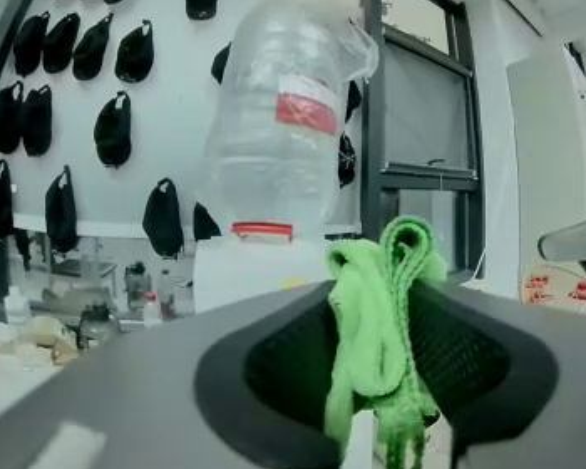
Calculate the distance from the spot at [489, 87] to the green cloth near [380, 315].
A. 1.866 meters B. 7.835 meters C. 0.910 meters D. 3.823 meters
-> A
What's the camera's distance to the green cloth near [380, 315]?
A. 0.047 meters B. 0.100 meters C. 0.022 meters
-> B
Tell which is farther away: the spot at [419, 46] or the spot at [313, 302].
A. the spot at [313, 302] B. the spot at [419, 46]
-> B
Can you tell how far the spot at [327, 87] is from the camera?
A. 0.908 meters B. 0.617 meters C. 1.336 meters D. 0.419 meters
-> D
